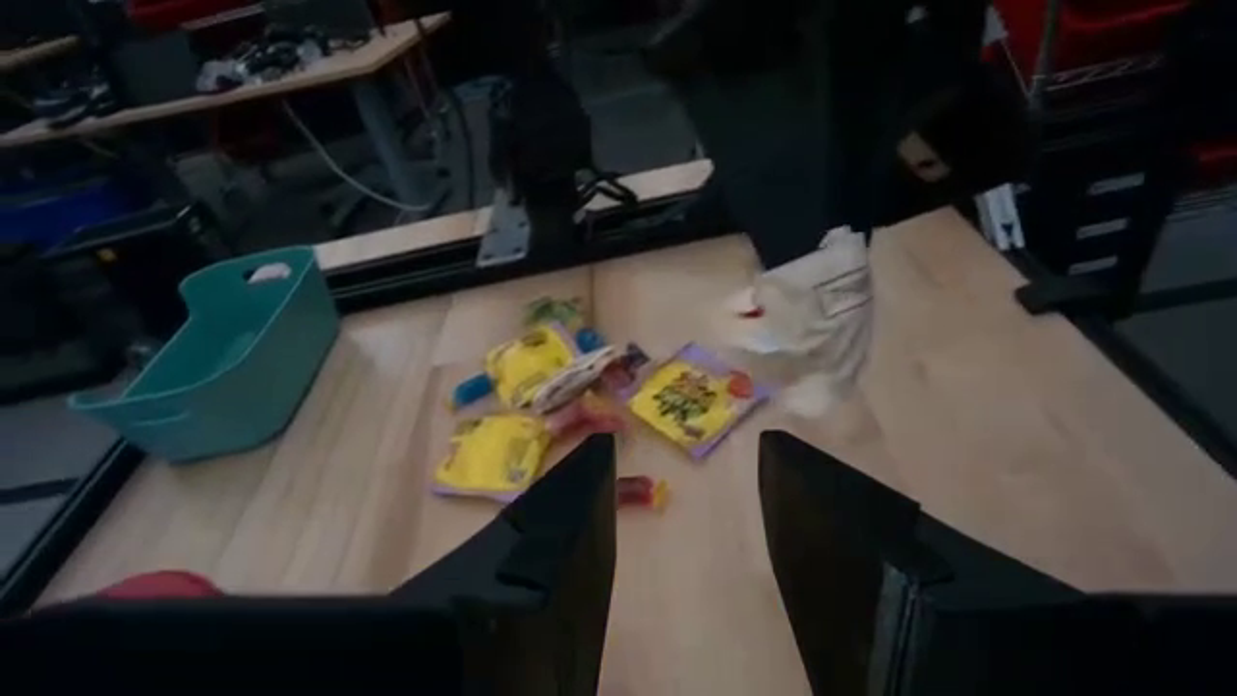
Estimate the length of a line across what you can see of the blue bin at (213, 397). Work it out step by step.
True span ≈ 19.8 cm
Edge pixels: (142, 447), (318, 268)
Span in the image = √((318 − 142)² + (447 − 268)²) = 251 px
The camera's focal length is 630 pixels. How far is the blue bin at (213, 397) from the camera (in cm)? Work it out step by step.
Depth = focal length × true span / span in the image = 630 × 19.8 / 251 = 49.7 cm
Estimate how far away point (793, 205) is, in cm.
13.7
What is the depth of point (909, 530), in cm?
6.9
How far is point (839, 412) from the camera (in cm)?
40.2
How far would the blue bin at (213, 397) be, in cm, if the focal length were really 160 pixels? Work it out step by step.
Depth = focal length × true span / span in the image = 160 × 19.8 / 251 = 12.6 cm
